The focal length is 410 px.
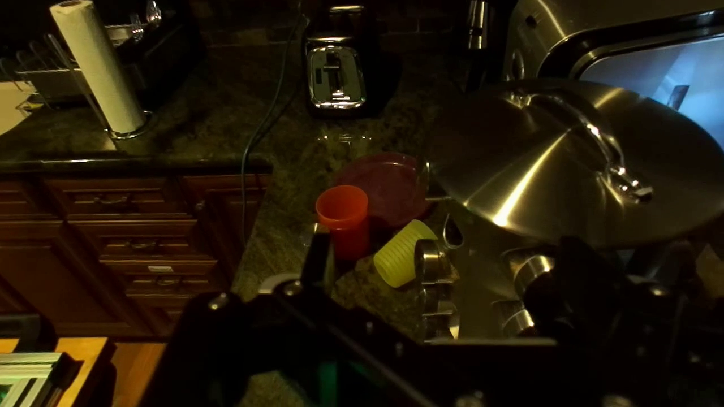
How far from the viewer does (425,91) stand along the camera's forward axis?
1050 millimetres

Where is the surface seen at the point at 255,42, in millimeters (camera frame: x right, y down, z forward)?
(-363, -539, 1373)

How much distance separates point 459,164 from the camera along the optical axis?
27.5 centimetres

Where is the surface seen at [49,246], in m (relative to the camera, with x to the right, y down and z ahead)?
(-0.907, 0.121, 1.190)

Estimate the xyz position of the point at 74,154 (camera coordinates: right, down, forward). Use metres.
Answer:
(-0.683, -0.118, 0.976)

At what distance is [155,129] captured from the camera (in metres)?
1.028

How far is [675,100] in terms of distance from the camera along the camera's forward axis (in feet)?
1.284

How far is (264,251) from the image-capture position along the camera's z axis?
0.687m

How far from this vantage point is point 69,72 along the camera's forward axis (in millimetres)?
1037

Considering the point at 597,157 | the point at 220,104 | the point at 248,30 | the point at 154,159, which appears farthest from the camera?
the point at 248,30

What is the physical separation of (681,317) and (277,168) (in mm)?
801

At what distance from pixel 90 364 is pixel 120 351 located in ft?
3.765

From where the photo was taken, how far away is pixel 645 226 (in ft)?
0.710

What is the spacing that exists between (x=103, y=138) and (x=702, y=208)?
1152 mm

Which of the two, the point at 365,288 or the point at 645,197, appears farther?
the point at 365,288

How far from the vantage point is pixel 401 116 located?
38.02 inches

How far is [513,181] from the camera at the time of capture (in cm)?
25.1

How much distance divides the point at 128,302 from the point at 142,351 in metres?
0.298

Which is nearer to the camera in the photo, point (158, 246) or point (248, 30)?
point (158, 246)

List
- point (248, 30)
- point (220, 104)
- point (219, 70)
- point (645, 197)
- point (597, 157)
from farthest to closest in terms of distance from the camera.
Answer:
point (248, 30), point (219, 70), point (220, 104), point (597, 157), point (645, 197)

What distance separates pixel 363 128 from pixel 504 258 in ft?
2.372

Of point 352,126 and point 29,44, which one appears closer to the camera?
point 352,126

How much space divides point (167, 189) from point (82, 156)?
19.9 cm
